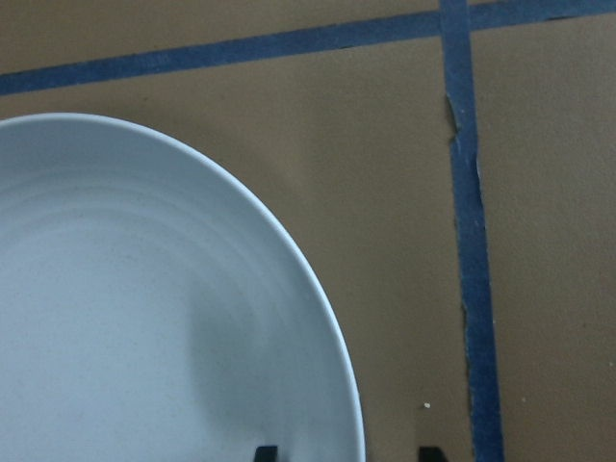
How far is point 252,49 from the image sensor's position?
0.583 ft

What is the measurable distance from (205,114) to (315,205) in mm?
59

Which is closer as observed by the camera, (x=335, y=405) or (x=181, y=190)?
(x=335, y=405)

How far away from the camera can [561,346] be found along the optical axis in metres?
0.150

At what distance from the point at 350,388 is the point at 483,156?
9.3 cm

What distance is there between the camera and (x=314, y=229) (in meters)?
0.167

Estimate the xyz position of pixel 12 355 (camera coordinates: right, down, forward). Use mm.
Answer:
(-118, 50, 176)

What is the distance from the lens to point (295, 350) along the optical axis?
15.3 cm

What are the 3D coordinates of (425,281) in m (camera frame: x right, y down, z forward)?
(0.042, 0.019, 0.159)

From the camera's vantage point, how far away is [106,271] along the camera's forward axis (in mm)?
173

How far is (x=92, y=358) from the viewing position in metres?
0.172

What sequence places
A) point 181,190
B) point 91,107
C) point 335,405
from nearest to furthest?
point 335,405, point 181,190, point 91,107

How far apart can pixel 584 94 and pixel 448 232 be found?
67 mm

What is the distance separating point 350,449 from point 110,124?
0.138 m

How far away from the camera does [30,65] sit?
0.195 metres

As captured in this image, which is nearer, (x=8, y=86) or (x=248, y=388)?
(x=248, y=388)

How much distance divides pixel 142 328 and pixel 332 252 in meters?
0.078

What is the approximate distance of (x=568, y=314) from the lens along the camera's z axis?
0.494 feet

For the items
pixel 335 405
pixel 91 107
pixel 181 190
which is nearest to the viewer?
pixel 335 405

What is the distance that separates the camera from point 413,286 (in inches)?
6.28

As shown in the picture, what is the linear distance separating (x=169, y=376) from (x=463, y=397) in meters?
0.106

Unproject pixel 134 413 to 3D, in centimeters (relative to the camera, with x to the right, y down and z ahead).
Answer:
(-6.6, 6.9, 16.7)
